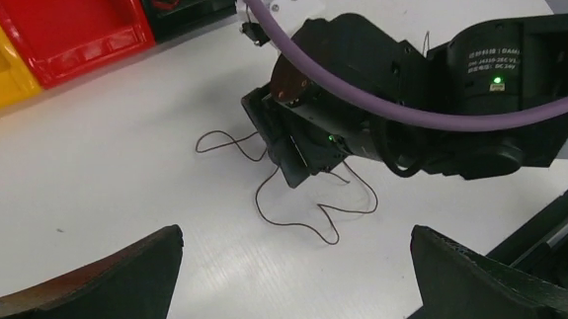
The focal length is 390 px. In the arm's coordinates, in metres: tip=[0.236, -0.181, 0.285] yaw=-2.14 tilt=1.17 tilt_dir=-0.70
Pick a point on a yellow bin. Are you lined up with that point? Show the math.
Yellow bin: pixel (8, 82)
Going straight down, the gripper lands at: (225, 271)
Offset right in the image ≈ -0.210 m
Offset up in the image ≈ 0.165 m
Image right, in the arm's axes = (cos(yaw), sin(yaw)) = (cos(-2.14), sin(-2.14)) = (-0.539, -0.842)
Image up, in the arm's axes = (-sin(yaw), cos(yaw)) = (0.842, -0.539)
Move = offset right · image right + offset up · image up = -0.210 · (-0.539, -0.842) + 0.165 · (0.842, -0.539) = (0.252, 0.088) m
Target = tip + move = (0.236, -0.181) + (0.252, 0.088) = (0.488, -0.093) m
Length of the move = √(0.252² + 0.088²) = 0.267 m
Lined up (within 0.02 m)? 0.267 ≥ 0.02, so no
